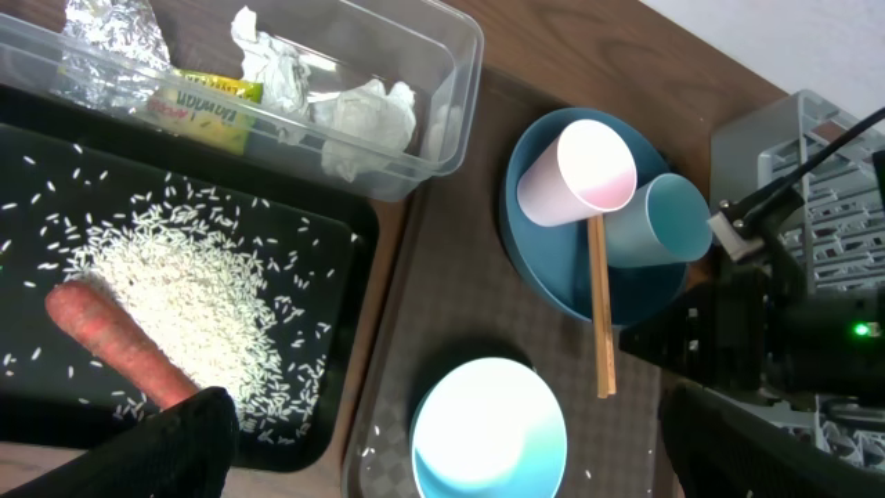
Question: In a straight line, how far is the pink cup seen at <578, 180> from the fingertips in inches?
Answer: 11.6

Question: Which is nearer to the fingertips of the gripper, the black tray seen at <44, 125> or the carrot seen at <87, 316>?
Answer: carrot

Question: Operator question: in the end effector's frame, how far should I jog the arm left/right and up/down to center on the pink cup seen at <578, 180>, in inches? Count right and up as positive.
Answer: [+4.2, -1.4]

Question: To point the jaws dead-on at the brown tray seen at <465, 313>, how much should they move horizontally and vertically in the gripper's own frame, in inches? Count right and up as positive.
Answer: [+0.7, -5.6]

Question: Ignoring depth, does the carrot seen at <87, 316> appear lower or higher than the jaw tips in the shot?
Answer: higher

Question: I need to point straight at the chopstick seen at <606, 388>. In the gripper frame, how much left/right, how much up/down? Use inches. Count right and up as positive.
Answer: [+4.7, -6.4]

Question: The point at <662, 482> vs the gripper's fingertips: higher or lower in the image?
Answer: lower

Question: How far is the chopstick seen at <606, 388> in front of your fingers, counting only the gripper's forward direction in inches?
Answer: 7.1

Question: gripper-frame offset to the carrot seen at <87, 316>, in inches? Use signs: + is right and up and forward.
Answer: [-8.2, -3.0, +5.7]

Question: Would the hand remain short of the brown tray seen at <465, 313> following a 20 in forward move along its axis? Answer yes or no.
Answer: no

